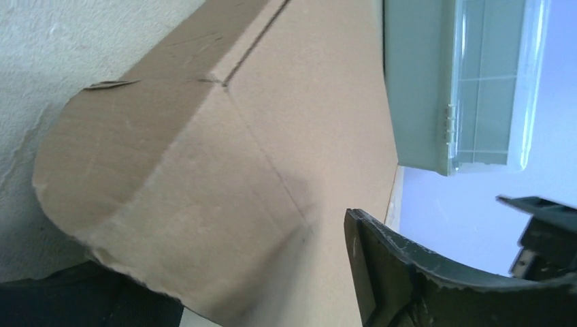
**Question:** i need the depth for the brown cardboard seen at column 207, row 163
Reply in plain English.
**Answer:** The estimated depth of the brown cardboard seen at column 207, row 163 from the camera is 8.8 cm.

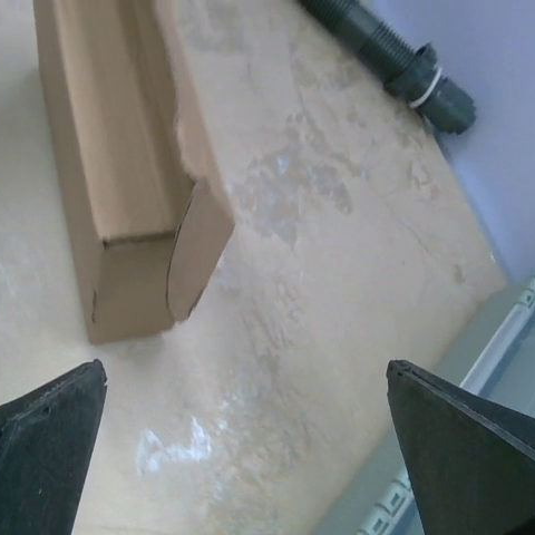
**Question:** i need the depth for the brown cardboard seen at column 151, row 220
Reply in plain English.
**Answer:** The estimated depth of the brown cardboard seen at column 151, row 220 from the camera is 21.9 cm.

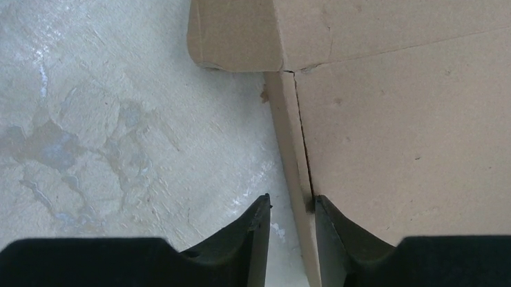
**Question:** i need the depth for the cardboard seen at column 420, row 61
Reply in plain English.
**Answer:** The estimated depth of the cardboard seen at column 420, row 61 from the camera is 13.8 cm.

